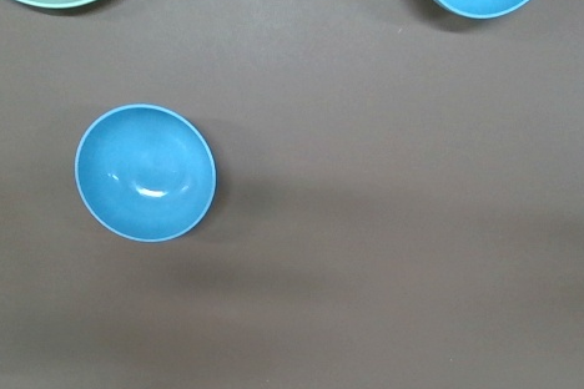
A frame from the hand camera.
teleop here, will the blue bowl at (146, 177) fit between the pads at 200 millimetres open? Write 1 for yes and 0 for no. 1
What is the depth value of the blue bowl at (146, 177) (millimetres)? 501
